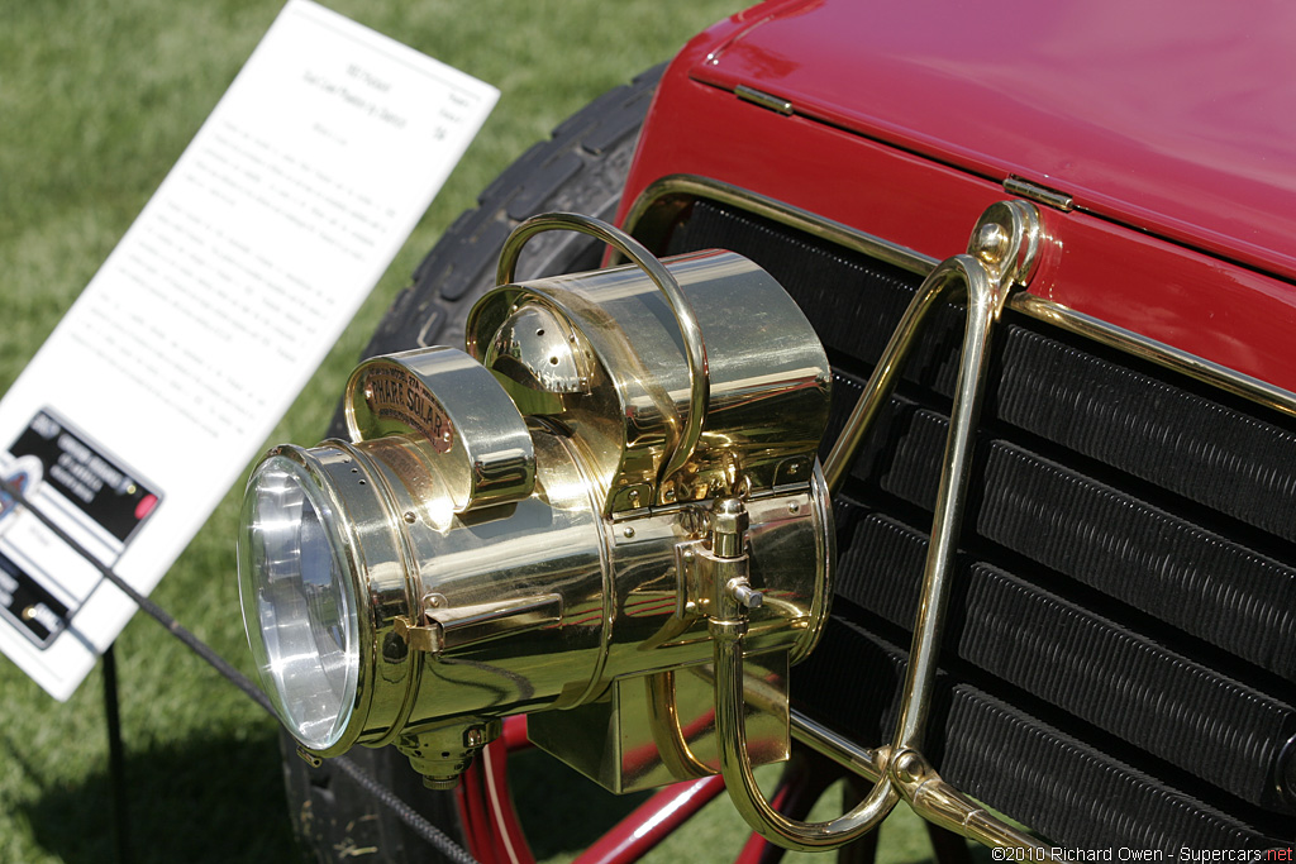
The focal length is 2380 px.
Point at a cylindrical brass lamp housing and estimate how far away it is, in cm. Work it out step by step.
Pixel: (551, 528)
Endpoints: (261, 672), (825, 387)
Size in pixels = √((825 − 261)² + (672 − 387)²) = 632 px
Actual size ≈ 35.6 cm
Depth = focal length × actual size ÷ size in pixels = 2380 × 35.6 ÷ 632 = 134.1 cm
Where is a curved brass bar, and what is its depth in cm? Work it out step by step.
Pixel: (932, 572)
Endpoints: (781, 841), (984, 266)
Size in pixels = √((984 − 781)² + (841 − 266)²) = 610 px
Actual size ≈ 36.0 cm
Depth = focal length × actual size ÷ size in pixels = 2380 × 36.0 ÷ 610 = 140.5 cm
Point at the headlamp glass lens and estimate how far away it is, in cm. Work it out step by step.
Pixel: (299, 601)
Endpoints: (275, 456), (322, 749)
Size in pixels = √((322 − 275)² + (749 − 456)²) = 297 px
Actual size ≈ 16.8 cm
Depth = focal length × actual size ÷ size in pixels = 2380 × 16.8 ÷ 297 = 134.6 cm
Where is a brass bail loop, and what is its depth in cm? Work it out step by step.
Pixel: (671, 299)
Endpoints: (557, 213), (705, 415)
Size in pixels = √((705 − 557)² + (415 − 213)²) = 250 px
Actual size ≈ 13.9 cm
Depth = focal length × actual size ÷ size in pixels = 2380 × 13.9 ÷ 250 = 132.3 cm
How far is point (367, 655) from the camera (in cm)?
126.8
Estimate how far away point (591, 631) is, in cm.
132.9
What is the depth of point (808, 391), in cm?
135.2
